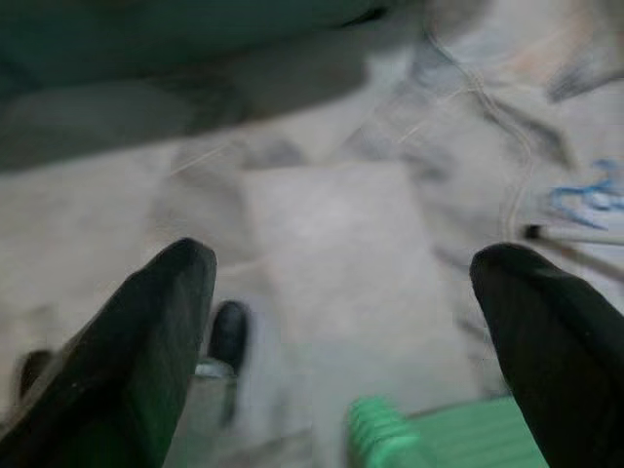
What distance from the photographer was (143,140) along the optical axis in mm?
734

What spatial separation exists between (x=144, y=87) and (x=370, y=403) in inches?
28.30

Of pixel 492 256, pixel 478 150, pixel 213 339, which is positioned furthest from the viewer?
pixel 478 150

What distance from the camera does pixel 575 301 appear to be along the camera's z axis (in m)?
0.069

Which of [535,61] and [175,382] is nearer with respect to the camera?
[175,382]

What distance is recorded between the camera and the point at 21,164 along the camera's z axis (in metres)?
0.789

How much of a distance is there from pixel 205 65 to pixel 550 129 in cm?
70.3

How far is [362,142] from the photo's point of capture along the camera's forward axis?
0.738 metres

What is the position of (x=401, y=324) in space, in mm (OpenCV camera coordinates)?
(153, 164, 685)

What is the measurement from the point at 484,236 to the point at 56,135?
865 millimetres

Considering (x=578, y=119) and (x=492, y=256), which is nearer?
(x=492, y=256)

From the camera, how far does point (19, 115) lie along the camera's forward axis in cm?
82.3

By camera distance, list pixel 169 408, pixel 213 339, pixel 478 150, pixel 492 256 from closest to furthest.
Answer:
pixel 169 408
pixel 492 256
pixel 213 339
pixel 478 150

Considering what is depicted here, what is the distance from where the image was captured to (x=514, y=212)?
2.449 feet

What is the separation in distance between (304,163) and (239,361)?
0.356m

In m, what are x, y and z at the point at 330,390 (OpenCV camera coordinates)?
(0.028, 0.267, 0.653)

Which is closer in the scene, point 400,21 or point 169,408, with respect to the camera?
point 169,408

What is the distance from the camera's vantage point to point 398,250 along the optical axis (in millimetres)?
705

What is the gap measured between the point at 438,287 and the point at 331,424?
11.62 inches

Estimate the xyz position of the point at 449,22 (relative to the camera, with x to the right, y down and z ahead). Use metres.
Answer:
(0.281, -0.424, 0.808)

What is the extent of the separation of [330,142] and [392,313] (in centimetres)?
32.8

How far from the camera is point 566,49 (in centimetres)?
83.0

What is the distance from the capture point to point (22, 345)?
0.613 m
